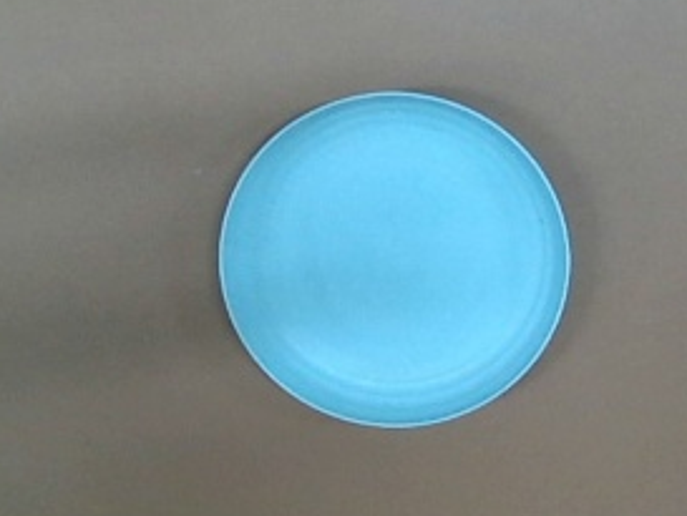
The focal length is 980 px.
If I'm looking through this camera, how far away is the spot at pixel (610, 323)? Looks like 0.579 meters.
Find a light blue plate. Give the pixel, then the depth in metres. (396, 260), 0.581 meters
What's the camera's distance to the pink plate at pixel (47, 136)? I can't answer that: there isn't a pink plate in the photo.
